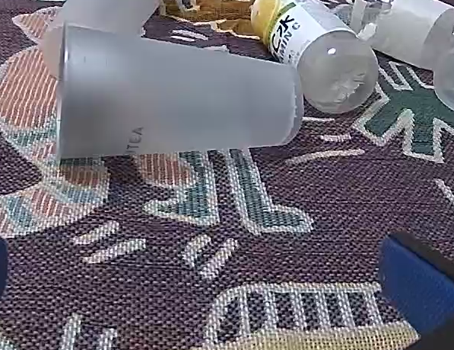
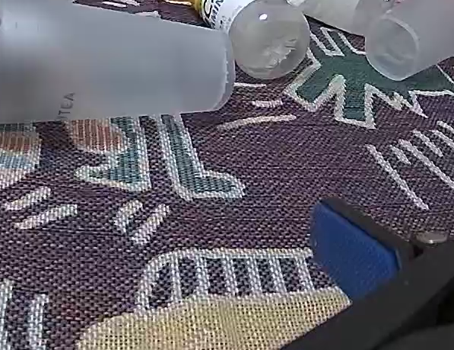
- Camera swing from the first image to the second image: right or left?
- right
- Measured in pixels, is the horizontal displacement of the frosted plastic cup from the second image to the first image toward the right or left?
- right
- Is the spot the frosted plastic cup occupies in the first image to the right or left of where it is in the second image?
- right
